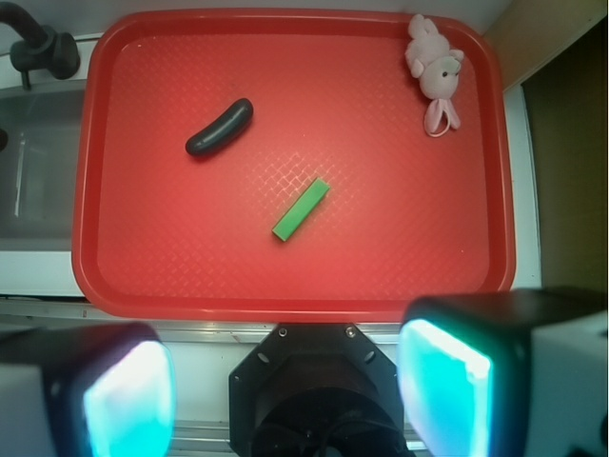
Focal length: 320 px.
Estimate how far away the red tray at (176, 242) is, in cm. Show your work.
True size: about 37.8 cm
Edges: (79, 161), (508, 170)
Size in pixels = sqrt((508 - 79)^2 + (170 - 161)^2) = 429 px
Distance = focal length * true size / size in pixels = 320 * 37.8 / 429 = 28.2 cm
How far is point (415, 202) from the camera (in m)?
0.279
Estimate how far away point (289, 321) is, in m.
0.259
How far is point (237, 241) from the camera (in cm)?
27.3
